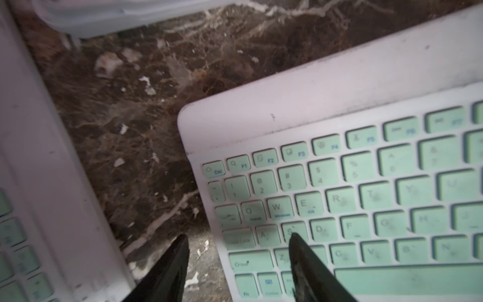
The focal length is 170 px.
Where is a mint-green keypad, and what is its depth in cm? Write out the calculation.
Pixel: (358, 164)
Edge pixels: (356, 153), (361, 181)
Apparent size = √((361 - 356)² + (181 - 153)²) = 28 px
Real size ≈ 1.5 cm
Distance from the camera = focal length · real size / apparent size = 170 · 1.5 / 28 = 9.1 cm
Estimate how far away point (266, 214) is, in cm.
10.4
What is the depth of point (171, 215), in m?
0.117
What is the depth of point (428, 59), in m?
0.079
